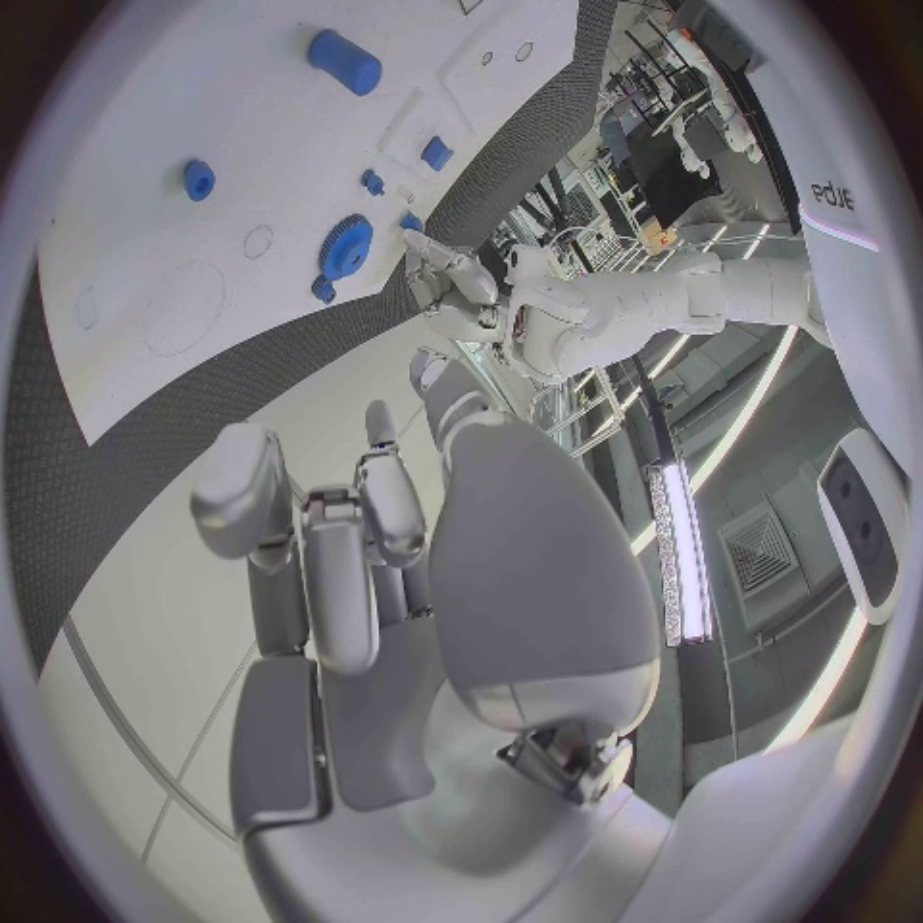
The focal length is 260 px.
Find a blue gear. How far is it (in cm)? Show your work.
Position in the image: (345, 250)
Endpoints: (330, 279), (361, 216)
Span in pixels = sqrt((361 - 330)^2 + (279 - 216)^2) = 70 px
Actual span ≈ 6.0 cm
Depth = focal length * actual span / span in pixels = 260 * 6.0 / 70 = 22.3 cm
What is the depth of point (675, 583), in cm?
46.2
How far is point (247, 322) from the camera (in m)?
0.18
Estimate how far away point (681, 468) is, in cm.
52.3
